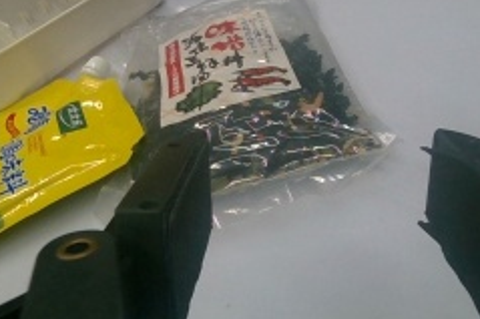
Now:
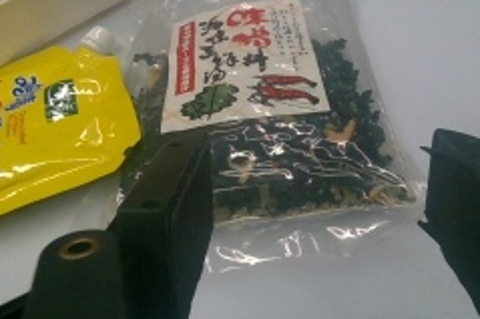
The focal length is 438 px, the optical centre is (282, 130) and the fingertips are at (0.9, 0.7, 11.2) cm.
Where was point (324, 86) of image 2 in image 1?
[294, 71]
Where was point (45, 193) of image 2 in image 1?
[67, 191]
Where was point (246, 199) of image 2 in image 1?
[239, 168]
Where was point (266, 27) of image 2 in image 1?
[239, 33]
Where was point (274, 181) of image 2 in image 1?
[260, 149]
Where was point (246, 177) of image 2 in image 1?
[236, 150]
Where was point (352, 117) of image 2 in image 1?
[320, 90]
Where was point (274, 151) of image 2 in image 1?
[257, 126]
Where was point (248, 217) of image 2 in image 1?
[243, 180]
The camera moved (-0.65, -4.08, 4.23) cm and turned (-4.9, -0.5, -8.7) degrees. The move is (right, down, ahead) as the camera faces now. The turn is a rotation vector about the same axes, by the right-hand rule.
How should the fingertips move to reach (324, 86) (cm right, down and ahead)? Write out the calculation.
In image 1: (294, 71)
Lens distortion: small
Corrected for the turn = (294, 71) rotated by (4.9, 0.5, 8.7) degrees = (310, 35)
Parallax in y = 35 − 86 = -51 px
Pixels from centre = 35 − 130 = -95 px
Depth = (focal length × move down − pixels from centre × move ahead) ÷ parallax = (438 × (-4.08) − (-95) × 4.23) ÷ (-51) = (-1787.04 − (-401.85)) ÷ (-51) = -1385.19 ÷ (-51) = 27.2 cm
Right of the camera = (x − centre x) × depth ÷ focal length = (324 − 282) × 27.2 ÷ 438 = 2.6 cm
Down from the camera = (y − centre y) × depth ÷ focal length = (86 − 130) × 27.2 ÷ 438 = -2.7 cm
From the fingertips = (right, down, depth) − fingertips = (2.6, -2.7, 27.2) − (0.9, 0.7, 11.2) = (1.7, -3.4, 16.0) cm
Between the fingers? no
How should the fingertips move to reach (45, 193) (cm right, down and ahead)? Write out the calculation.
In image 1: (67, 191)
Lens distortion: small
Corrected for the turn = (67, 191) rotated by (4.9, 0.5, 8.7) degrees = (69, 121)
Parallax in y = 121 − 193 = -72 px
Pixels from centre = 121 − 130 = -9 px
Depth = (focal length × move down − pixels from centre × move ahead) ÷ parallax = (438 × (-4.08) − (-9) × 4.23) ÷ (-72) = (-1787.04 − (-38.07)) ÷ (-72) = -1748.97 ÷ (-72) = 24.3 cm
Right of the camera ≈ -13.3 cm
Down from the camera ≈ 3.6 cm
From the fingertips = (right, down, depth) − fingertips = (-13.3, 3.6, 24.3) − (0.9, 0.7, 11.2) = (-14.2, 2.9, 13.1) cm
Between the fingers? no
